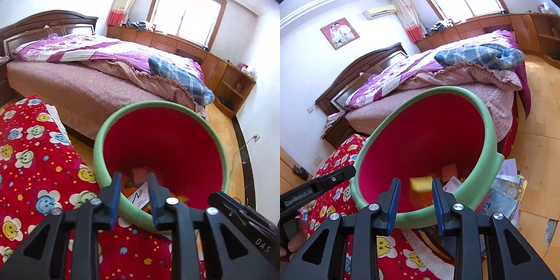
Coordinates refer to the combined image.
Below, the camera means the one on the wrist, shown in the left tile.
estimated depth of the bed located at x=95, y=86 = 55 cm.
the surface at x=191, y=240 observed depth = 5 cm.
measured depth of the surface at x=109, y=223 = 6 cm.
